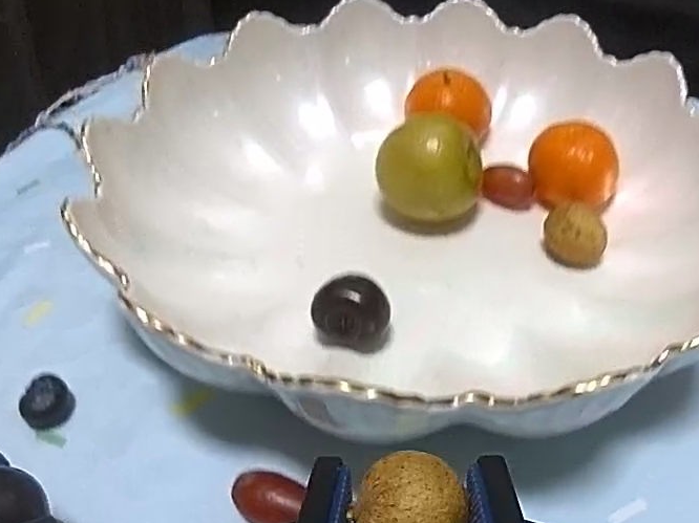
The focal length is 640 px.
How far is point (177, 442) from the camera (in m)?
0.213
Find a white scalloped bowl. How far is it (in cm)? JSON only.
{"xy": [237, 196], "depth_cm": 29.9}
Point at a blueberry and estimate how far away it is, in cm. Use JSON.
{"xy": [347, 309], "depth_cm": 22.6}
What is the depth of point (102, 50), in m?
0.588
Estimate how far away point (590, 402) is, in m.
0.153
